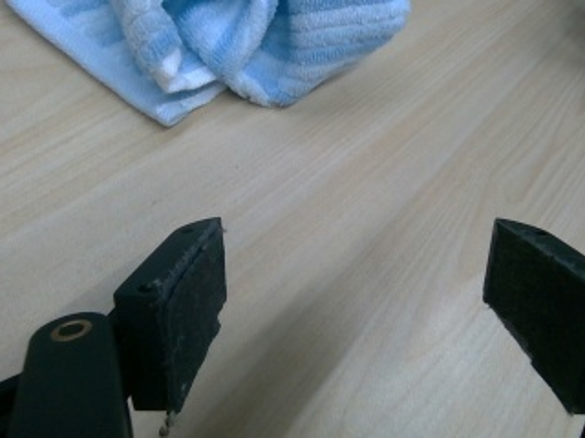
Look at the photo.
Tell me the distance from the viewpoint to the point at x=573, y=232. Answer: Roughly 0.185 metres
Is the point at x=368, y=183 set back farther from the camera than the point at x=141, y=367? Answer: Yes
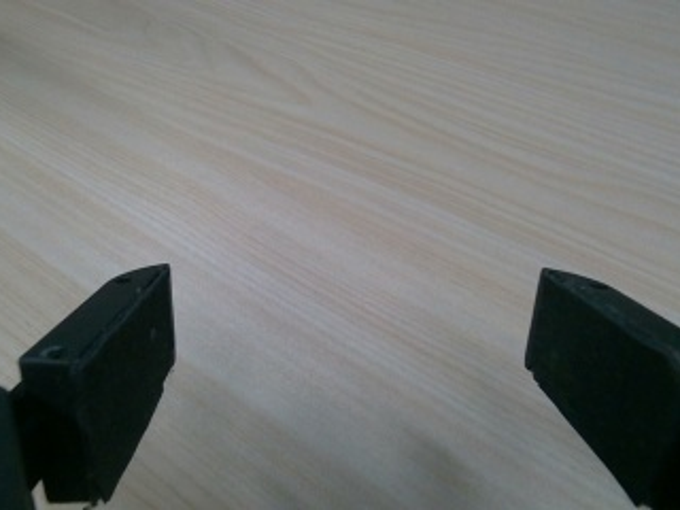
Tell me the distance from the viewpoint to the point at x=613, y=137. Answer: Roughly 0.226 metres
Is the point at x=436, y=28 set back farther from the camera than the point at x=466, y=122? Answer: Yes
